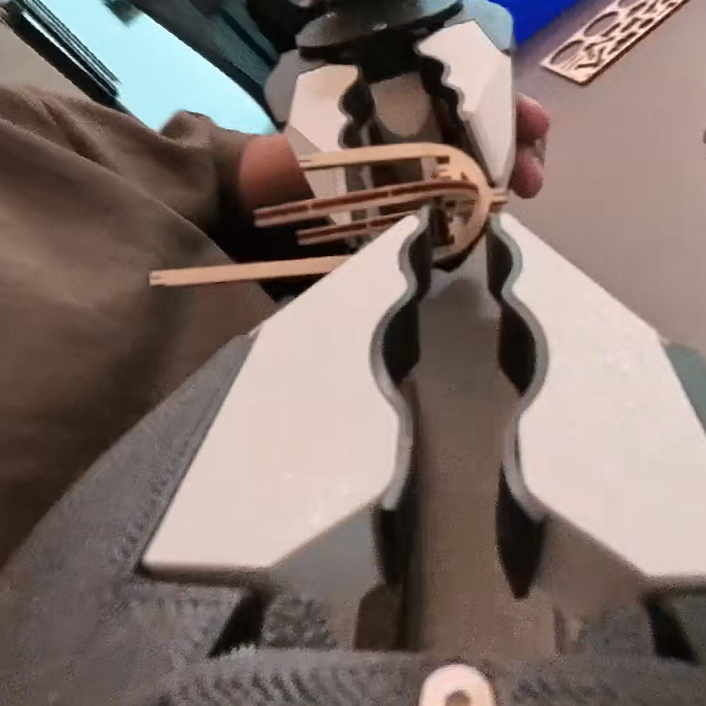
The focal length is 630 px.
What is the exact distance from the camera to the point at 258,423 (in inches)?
3.35

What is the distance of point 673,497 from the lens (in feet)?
0.225

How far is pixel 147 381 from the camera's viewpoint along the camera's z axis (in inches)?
11.98

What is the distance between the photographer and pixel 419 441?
1.081ft

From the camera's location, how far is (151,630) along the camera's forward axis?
0.067 metres

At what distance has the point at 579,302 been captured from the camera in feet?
0.318

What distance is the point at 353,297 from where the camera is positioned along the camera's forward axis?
0.104 m

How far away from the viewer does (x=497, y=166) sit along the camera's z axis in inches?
6.49
